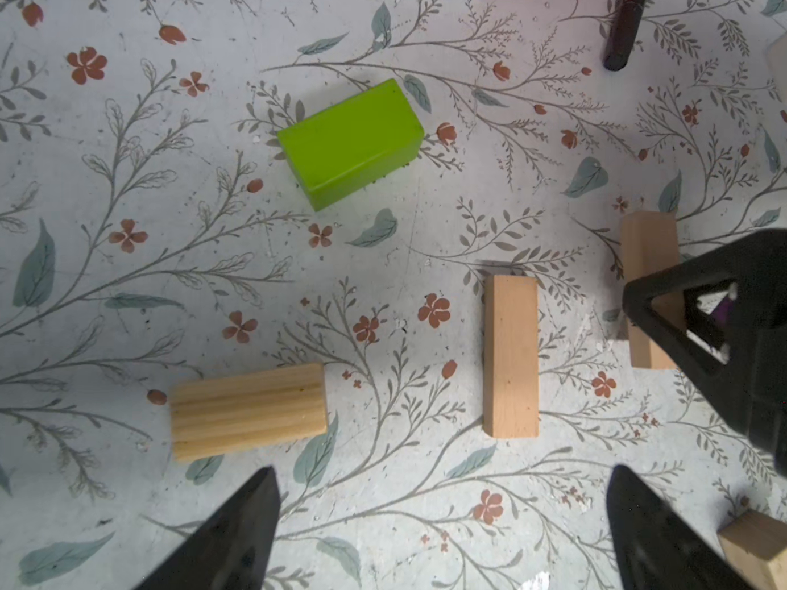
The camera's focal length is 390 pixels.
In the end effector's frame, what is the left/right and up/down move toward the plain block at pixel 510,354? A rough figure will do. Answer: 4 cm right, then 3 cm down.
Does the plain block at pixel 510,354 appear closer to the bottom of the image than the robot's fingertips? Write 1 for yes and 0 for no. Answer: 0.
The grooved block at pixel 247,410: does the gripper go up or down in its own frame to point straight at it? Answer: Down.
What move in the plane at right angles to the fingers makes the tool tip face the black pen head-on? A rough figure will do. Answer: 12 cm right, then 12 cm up.
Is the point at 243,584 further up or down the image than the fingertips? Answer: Down.
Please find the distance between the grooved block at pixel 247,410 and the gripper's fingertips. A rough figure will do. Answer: 11 cm.
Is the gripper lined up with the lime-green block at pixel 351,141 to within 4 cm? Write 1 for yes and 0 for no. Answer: 0
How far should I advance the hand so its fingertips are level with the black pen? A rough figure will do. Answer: 22 cm.
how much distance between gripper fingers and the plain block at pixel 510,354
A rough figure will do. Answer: 11 cm.
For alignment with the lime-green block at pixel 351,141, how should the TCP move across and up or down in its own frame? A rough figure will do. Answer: 4 cm left, then 6 cm up.
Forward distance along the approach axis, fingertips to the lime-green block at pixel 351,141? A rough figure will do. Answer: 12 cm.
